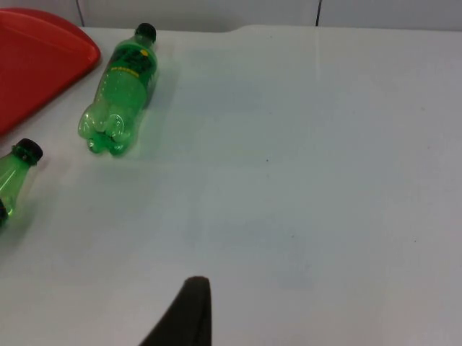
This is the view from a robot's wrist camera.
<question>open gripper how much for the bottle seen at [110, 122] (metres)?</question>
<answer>My estimate is 0.059 m.</answer>
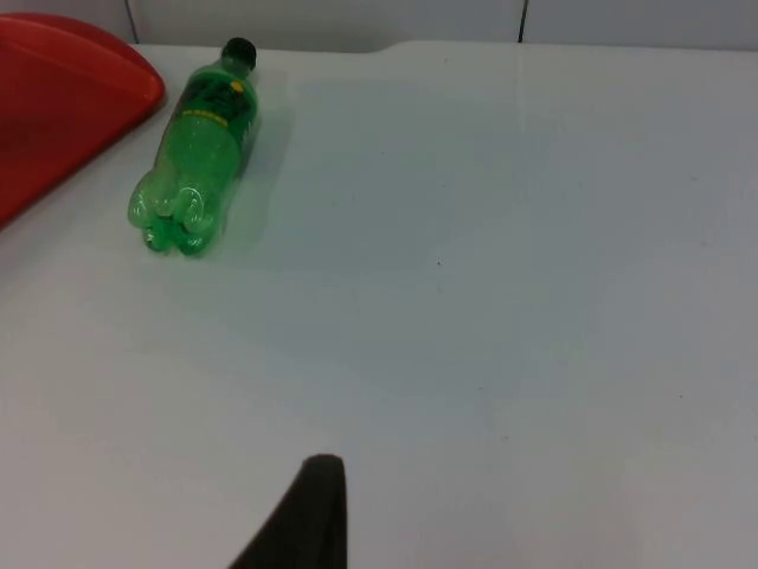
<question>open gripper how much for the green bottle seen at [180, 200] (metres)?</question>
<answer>My estimate is 0.060 m.</answer>
